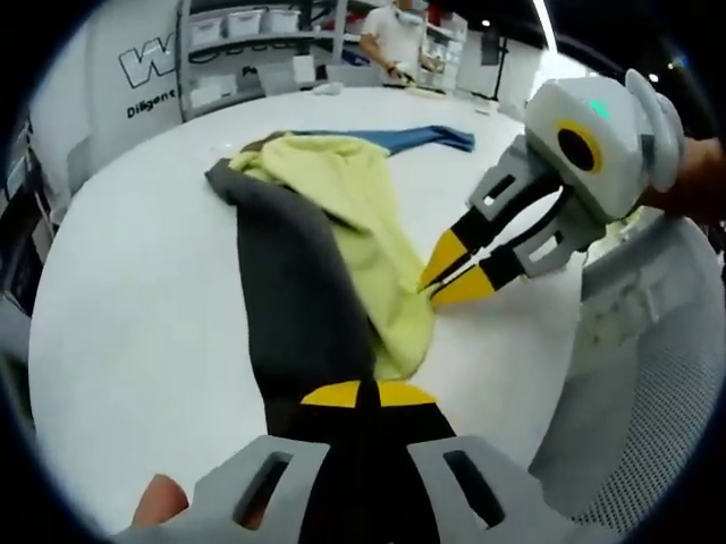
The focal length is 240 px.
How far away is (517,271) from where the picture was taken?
125 millimetres

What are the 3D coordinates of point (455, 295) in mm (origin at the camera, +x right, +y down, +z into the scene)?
(57, 16, 150)

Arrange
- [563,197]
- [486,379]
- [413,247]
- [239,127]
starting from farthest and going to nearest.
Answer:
[239,127] > [413,247] > [486,379] > [563,197]

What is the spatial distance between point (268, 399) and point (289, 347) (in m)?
0.035

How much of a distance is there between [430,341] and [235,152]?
408mm

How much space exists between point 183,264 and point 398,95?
117.0 cm

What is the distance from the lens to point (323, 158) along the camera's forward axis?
10.89 inches

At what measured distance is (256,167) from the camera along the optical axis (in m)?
0.265

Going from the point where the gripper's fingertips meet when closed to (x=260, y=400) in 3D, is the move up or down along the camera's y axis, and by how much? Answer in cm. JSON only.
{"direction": "down", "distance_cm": 2.4}

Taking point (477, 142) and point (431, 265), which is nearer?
point (431, 265)

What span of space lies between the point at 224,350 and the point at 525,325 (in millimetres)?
223

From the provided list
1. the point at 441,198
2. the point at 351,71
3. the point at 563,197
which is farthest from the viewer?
the point at 351,71

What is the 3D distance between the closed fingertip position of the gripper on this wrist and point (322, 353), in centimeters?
2.3

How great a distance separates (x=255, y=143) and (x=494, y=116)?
52.63 inches

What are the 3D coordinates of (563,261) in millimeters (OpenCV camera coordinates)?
(116, -6, 109)

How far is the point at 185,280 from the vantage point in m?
0.159

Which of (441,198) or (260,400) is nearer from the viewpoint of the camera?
(260,400)

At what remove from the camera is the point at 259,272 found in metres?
0.166

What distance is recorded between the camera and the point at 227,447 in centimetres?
9.1

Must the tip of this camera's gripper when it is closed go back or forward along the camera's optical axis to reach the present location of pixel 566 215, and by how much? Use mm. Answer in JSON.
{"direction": "back", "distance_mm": 19}

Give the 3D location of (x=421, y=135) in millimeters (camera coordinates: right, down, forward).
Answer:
(103, -265, 409)

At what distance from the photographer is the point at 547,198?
13.16 inches

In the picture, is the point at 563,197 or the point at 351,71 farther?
the point at 351,71

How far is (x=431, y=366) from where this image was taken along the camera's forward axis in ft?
0.457

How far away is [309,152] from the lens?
28.6 cm

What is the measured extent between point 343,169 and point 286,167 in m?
0.064

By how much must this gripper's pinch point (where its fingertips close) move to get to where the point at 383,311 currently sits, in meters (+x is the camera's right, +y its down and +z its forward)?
(0.012, -0.027, 0.017)
